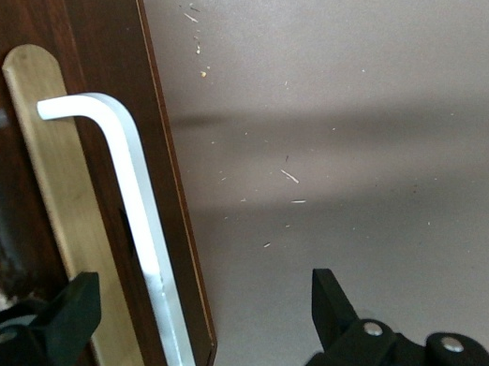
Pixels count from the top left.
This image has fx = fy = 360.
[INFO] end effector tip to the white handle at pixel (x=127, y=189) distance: 6.0 centimeters.
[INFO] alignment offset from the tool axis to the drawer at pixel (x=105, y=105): Left by 3.4 centimeters and up by 8.0 centimeters.
